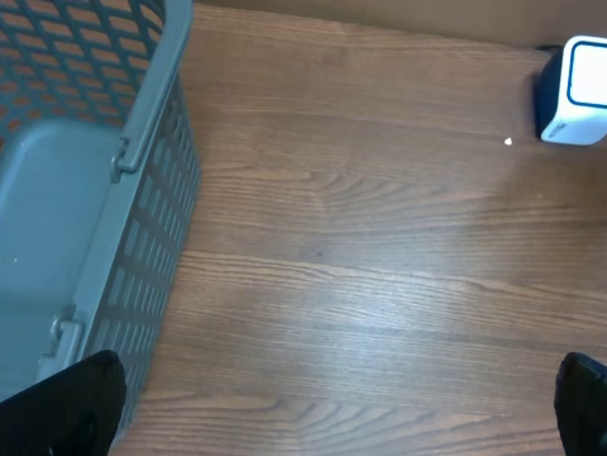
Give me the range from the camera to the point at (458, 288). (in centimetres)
51.2 cm
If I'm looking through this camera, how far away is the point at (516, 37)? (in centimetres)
60.7 cm
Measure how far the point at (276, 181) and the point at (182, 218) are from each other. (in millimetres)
140 mm
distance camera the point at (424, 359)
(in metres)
0.488 m
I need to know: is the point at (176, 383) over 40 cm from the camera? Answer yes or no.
Yes
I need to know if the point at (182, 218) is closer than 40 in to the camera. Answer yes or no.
Yes
